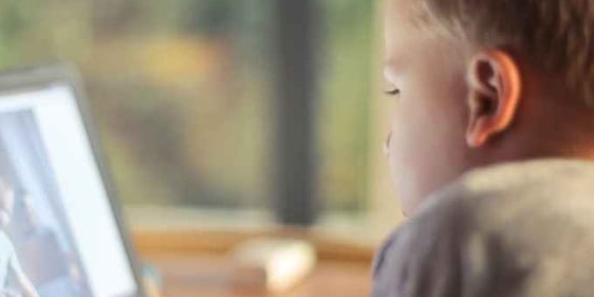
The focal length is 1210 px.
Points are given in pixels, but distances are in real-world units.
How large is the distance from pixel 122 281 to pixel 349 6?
2.23 metres

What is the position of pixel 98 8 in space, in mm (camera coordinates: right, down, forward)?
(-592, -417, 3595)

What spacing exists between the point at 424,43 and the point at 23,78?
457mm

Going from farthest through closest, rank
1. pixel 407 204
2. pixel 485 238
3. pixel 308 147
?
pixel 308 147 > pixel 407 204 > pixel 485 238

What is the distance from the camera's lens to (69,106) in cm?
126

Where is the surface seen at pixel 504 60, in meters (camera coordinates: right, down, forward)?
(0.14, -0.06, 0.85)

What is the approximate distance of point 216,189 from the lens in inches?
146

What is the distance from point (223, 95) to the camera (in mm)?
3590

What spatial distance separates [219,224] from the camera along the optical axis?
3.64m

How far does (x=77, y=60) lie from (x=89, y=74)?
0.05 m

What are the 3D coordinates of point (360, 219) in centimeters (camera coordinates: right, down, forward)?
(18, 20, 350)

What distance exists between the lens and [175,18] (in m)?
3.58

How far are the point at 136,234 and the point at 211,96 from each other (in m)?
1.65

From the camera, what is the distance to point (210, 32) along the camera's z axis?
11.7ft

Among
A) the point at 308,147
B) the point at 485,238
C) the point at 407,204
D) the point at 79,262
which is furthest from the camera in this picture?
the point at 308,147

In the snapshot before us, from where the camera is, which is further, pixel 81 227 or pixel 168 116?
pixel 168 116

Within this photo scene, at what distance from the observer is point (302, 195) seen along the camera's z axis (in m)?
3.38

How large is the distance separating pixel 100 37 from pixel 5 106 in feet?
8.20

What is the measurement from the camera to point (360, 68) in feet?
11.2

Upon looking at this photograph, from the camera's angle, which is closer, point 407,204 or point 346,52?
point 407,204

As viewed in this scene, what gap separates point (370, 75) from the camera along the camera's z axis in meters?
3.32

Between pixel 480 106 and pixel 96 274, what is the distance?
0.49 m
